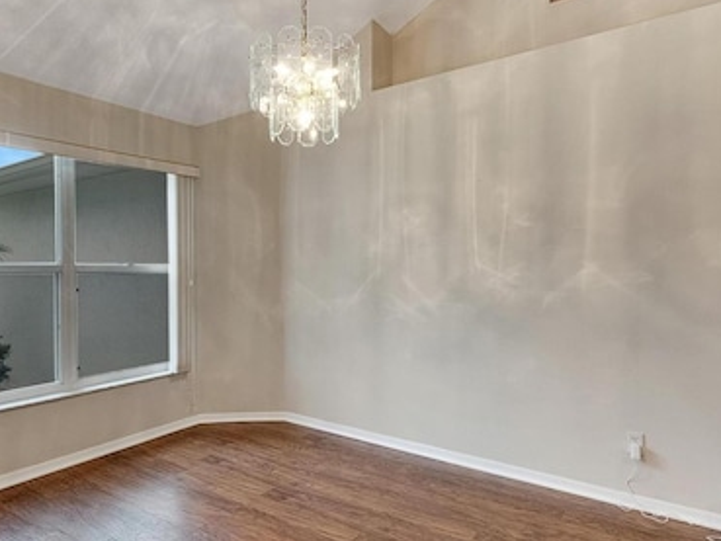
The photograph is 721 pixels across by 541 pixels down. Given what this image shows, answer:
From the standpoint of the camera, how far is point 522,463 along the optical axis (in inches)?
132

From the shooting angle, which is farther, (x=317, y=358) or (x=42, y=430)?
(x=317, y=358)

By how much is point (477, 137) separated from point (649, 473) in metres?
2.21

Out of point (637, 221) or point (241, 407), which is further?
point (241, 407)

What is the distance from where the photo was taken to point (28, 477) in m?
2.84

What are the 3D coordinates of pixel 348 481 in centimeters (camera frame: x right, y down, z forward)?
(-11, 135, 317)

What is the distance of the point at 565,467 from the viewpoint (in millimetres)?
3240

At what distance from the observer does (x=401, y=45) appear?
164 inches

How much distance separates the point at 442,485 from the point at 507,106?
244cm

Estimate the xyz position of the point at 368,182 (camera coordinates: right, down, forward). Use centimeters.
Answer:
(2, -68, 386)

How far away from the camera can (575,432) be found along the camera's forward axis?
3212mm

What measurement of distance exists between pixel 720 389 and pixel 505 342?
1052 millimetres

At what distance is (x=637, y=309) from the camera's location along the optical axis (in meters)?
3.05

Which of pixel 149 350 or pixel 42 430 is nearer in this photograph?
pixel 42 430

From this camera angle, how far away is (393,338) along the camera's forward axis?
378cm

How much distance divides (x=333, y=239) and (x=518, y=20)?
204cm

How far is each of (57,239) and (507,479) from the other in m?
3.45

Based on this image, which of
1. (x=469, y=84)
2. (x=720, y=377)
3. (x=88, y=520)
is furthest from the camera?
(x=469, y=84)

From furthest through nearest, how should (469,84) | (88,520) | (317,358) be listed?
1. (317,358)
2. (469,84)
3. (88,520)

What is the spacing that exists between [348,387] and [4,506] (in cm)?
245

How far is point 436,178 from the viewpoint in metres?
3.59

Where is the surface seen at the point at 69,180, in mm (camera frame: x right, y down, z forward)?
(-2103, -648, 3210)

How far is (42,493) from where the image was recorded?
8.78ft
